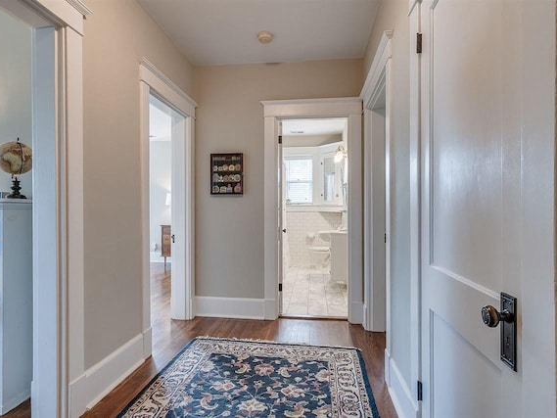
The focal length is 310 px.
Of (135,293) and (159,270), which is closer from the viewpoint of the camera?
(135,293)

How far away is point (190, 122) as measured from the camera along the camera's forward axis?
315cm

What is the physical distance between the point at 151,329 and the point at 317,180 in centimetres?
444

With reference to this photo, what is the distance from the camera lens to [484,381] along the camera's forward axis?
854 mm

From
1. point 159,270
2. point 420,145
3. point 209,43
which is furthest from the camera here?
point 159,270

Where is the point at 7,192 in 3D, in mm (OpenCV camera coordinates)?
(-1826, -112, 2028)

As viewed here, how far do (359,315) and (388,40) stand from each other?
2.40m

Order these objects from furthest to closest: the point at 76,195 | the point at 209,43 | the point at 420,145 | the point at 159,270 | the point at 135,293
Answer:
the point at 159,270, the point at 209,43, the point at 135,293, the point at 76,195, the point at 420,145

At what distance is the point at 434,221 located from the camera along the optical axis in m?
1.20

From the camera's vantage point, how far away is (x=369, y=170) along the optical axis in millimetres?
2829

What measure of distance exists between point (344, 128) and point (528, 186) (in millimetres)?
5355

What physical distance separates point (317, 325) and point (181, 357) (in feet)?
4.32

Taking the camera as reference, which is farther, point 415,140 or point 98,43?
point 98,43

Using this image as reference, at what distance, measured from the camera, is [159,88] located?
2.53 m

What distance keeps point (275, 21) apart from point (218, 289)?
2.57 metres

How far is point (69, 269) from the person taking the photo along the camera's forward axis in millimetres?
1611

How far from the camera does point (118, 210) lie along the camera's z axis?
6.71 ft

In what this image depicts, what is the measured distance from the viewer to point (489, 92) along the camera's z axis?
0.82m

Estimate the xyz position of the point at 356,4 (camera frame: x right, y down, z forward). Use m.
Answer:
(0.58, -1.53, 2.29)

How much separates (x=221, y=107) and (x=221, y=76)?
324mm

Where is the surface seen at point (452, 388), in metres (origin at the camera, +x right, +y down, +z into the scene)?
(0.60, 0.61, 1.06)

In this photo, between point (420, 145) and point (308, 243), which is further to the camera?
point (308, 243)

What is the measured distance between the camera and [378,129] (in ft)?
9.24
